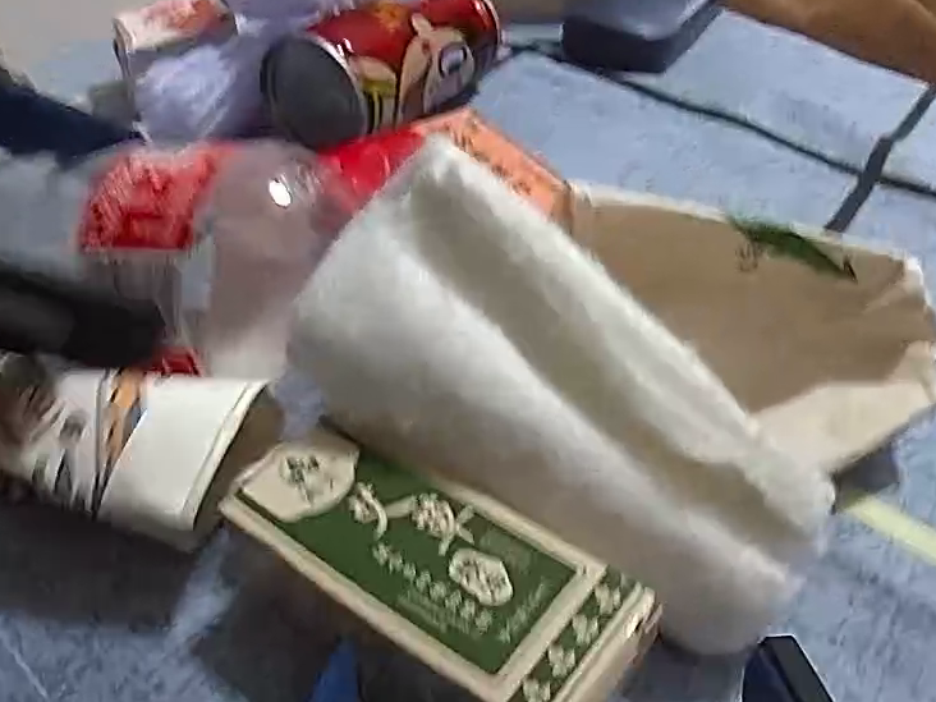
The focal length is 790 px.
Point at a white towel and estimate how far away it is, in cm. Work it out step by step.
Position in the image: (466, 340)
Endpoints: (339, 240), (791, 595)
Apparent size = √((791 - 339)² + (595 - 240)²) = 575 px
Real size ≈ 10.0 cm
Depth = focal length · real size / apparent size = 790 · 10.0 / 575 = 13.7 cm
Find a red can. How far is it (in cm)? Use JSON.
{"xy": [372, 68], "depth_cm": 23.1}
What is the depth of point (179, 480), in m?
0.129
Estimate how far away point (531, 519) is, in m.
0.130
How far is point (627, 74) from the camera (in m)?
0.306
